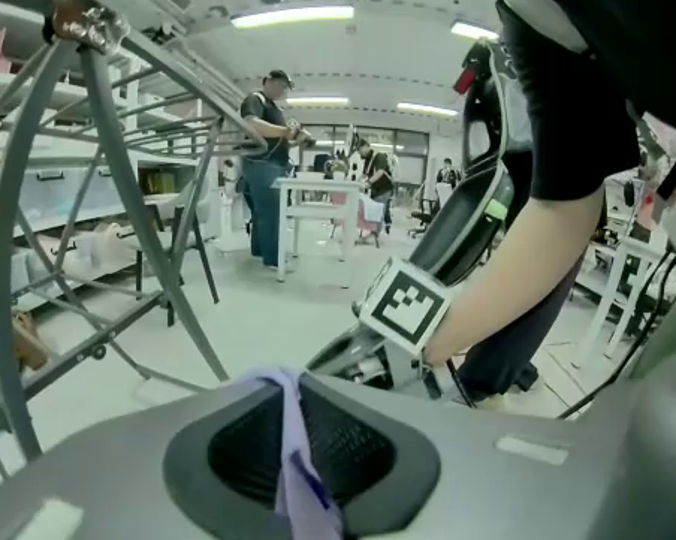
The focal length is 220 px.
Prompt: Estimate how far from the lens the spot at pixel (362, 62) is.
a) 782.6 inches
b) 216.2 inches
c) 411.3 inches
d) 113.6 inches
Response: d

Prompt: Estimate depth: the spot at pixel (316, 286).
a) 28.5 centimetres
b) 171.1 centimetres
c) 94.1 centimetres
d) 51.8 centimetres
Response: b

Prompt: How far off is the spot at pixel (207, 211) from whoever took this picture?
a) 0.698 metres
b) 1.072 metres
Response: b

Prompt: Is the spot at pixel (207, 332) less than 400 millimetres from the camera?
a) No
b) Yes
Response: a

